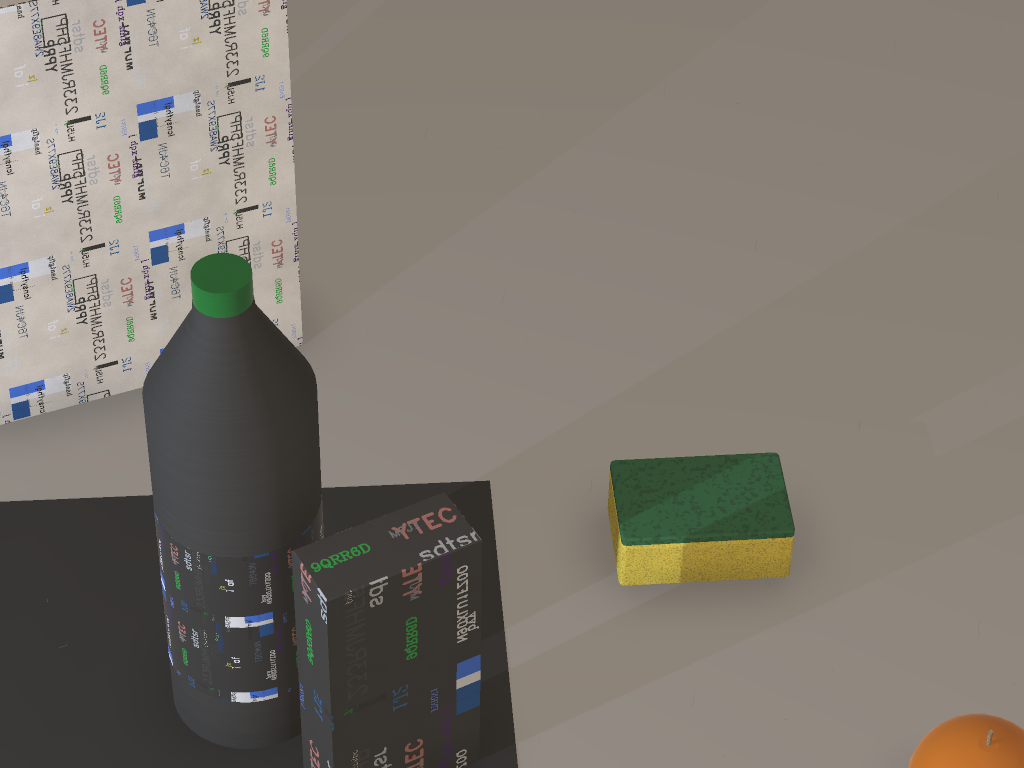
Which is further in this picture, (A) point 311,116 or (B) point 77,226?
(A) point 311,116

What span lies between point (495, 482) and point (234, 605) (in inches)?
10.85

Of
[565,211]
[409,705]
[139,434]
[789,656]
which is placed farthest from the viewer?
[565,211]

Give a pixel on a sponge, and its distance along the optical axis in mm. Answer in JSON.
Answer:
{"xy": [700, 518], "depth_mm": 1631}

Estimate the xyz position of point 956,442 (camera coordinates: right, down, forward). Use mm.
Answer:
(274, 36, 1738)

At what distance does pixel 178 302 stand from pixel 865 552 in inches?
17.42

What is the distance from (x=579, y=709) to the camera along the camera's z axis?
5.182ft

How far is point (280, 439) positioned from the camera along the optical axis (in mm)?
1402

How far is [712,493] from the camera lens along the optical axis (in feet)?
5.399

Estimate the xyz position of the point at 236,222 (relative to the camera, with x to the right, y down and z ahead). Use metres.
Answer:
(-0.166, -0.097, 1.700)

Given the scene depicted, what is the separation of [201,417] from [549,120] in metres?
0.630

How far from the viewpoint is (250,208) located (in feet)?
5.569

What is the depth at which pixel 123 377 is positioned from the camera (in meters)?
1.748

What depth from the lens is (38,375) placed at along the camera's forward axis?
171.9 cm

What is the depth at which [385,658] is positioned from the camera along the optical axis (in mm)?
1451

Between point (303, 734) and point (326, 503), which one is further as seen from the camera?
point (326, 503)

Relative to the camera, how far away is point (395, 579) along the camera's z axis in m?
1.414

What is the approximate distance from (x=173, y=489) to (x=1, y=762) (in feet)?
0.728
